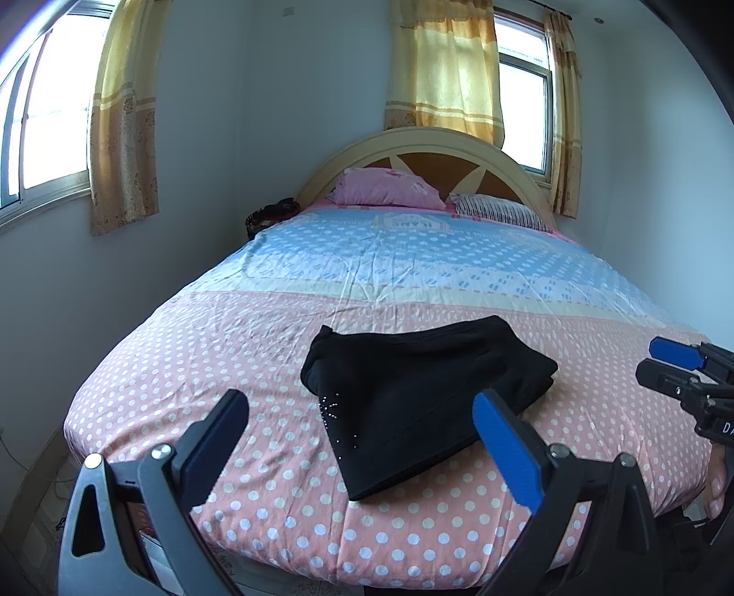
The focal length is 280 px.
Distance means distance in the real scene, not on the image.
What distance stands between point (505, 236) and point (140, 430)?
1280 mm

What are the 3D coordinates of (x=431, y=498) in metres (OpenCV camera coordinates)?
(0.061, 0.153, 0.191)

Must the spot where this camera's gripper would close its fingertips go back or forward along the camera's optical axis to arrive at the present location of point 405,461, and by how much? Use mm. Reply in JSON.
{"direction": "forward", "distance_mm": 73}

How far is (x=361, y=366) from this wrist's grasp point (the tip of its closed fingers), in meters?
0.171

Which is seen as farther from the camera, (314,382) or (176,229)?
(176,229)

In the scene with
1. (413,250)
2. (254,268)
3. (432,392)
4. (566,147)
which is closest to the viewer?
(432,392)

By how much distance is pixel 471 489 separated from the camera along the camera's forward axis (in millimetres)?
194

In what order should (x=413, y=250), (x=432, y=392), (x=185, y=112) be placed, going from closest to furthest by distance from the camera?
1. (x=432, y=392)
2. (x=413, y=250)
3. (x=185, y=112)

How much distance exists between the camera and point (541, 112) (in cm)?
137.2

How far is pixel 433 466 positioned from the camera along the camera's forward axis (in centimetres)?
21.8

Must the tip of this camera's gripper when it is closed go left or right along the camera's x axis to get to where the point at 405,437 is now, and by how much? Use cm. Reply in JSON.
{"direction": "right", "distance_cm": 4.1}

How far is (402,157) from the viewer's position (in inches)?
63.57

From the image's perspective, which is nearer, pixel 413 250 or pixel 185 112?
pixel 413 250

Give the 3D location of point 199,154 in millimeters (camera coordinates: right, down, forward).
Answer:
(-948, -953, 1283)

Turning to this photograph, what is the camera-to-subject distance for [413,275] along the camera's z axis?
59.8 centimetres

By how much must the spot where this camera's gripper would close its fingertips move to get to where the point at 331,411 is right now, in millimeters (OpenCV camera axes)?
(-25, 58, 126)

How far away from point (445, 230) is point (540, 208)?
1.175 m

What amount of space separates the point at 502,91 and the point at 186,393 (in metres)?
2.377

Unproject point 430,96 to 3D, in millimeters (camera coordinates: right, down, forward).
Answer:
(473, -1435, 1408)

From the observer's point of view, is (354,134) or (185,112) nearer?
(185,112)

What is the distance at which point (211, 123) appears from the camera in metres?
1.298

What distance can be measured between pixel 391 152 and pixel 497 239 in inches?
40.98

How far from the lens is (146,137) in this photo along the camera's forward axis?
0.819 meters

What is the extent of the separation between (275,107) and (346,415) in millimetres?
2087

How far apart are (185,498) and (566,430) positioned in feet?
1.130

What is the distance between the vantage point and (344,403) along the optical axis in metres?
0.263

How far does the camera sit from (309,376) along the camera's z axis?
0.977 feet
